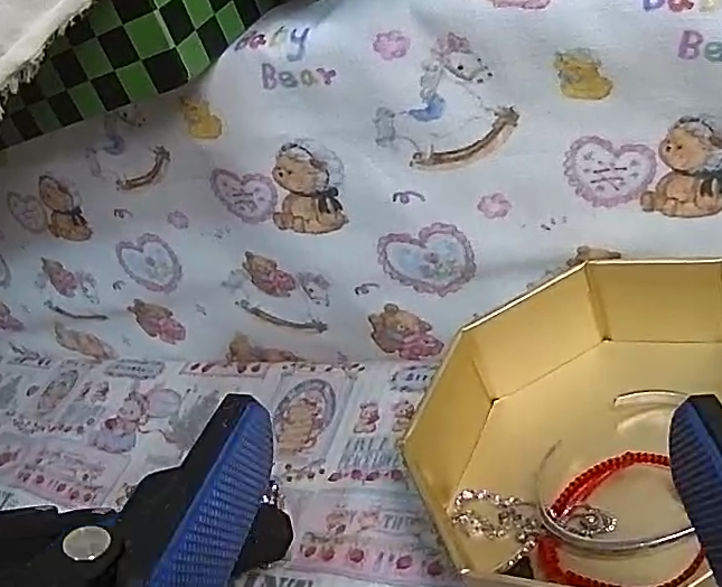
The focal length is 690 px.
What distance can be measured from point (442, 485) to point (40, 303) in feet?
0.861

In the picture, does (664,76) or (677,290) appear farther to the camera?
(677,290)

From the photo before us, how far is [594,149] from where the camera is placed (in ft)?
0.651

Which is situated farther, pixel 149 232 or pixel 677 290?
pixel 149 232

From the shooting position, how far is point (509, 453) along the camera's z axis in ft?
0.739

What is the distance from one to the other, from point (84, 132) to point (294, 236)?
3.92 inches

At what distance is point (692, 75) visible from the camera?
0.167 m

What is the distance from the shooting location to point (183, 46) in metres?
0.201

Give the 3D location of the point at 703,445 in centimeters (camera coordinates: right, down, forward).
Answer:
(5.0, 2.4, 9.2)

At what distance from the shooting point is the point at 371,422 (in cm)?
26.5

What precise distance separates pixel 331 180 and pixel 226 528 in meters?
0.163

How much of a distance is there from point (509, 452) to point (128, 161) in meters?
0.183

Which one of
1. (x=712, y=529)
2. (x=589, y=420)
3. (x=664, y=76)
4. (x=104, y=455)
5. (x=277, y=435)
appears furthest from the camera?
(x=104, y=455)

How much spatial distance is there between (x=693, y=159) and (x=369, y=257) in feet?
0.397

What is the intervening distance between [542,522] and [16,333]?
0.342m

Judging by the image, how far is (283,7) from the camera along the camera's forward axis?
0.239m

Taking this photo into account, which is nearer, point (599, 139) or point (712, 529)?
point (712, 529)

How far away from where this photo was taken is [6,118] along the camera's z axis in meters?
0.243

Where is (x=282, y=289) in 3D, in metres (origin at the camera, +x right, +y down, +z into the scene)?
(-0.033, -0.001, 0.287)

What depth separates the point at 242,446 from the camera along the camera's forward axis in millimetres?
106

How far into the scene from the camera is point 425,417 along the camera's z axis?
0.206 meters

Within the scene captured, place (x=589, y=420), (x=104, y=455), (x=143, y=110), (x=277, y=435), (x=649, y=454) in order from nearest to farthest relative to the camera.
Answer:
(x=649, y=454)
(x=589, y=420)
(x=143, y=110)
(x=277, y=435)
(x=104, y=455)

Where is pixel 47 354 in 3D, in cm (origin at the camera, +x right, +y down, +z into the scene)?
(-19.7, 4.1, 39.9)
